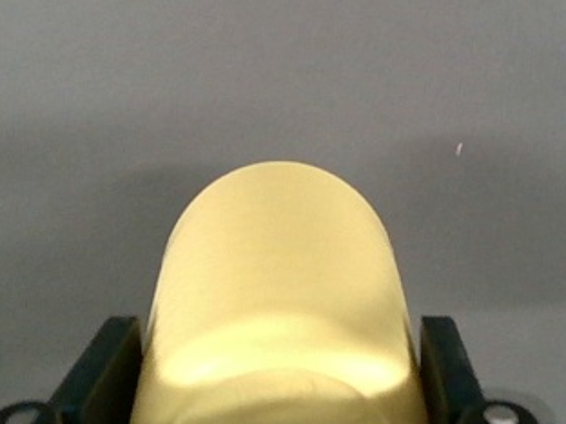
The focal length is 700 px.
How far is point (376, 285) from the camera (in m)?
0.147
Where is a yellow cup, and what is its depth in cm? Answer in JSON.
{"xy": [280, 421], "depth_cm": 12.2}
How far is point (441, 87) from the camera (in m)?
0.307
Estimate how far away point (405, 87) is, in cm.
30.7
